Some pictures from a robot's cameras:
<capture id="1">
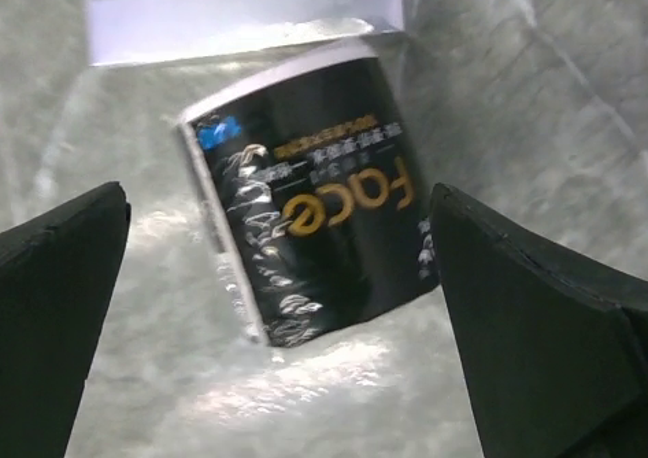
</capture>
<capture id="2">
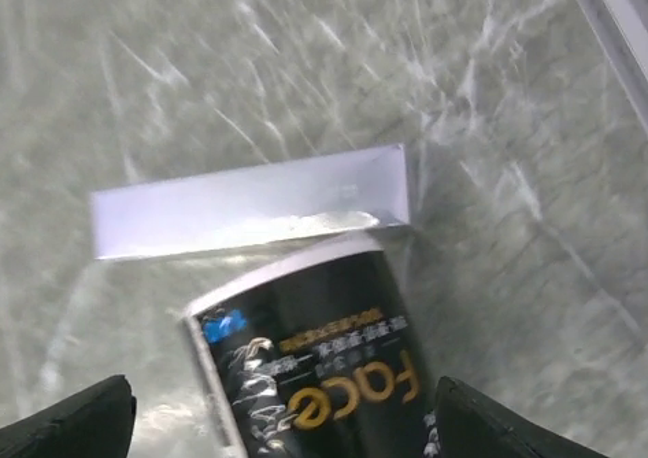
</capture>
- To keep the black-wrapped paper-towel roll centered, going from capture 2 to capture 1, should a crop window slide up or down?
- up
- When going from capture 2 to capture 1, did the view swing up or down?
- down
